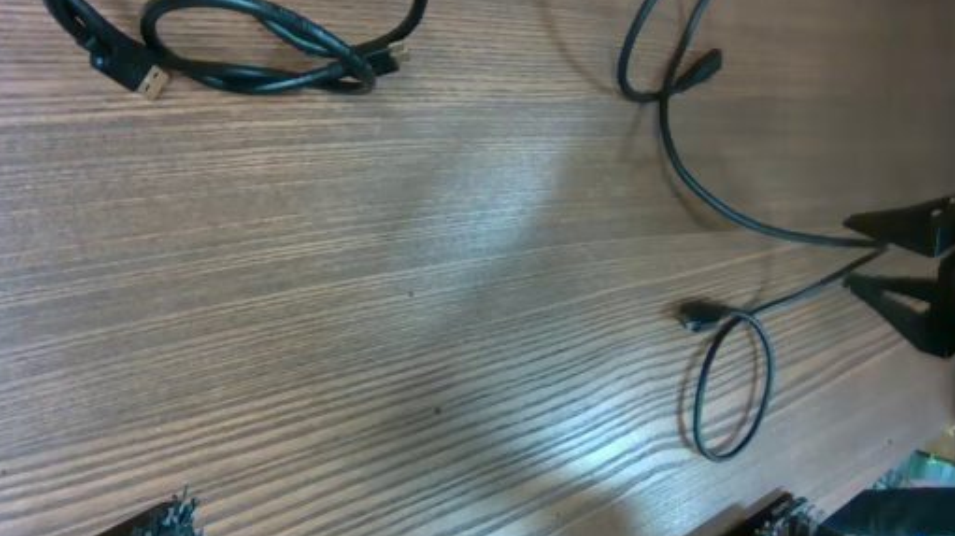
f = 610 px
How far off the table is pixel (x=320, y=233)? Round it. Approximately 0 cm.
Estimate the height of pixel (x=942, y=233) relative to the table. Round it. Approximately 14 cm.
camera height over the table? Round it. Approximately 28 cm.
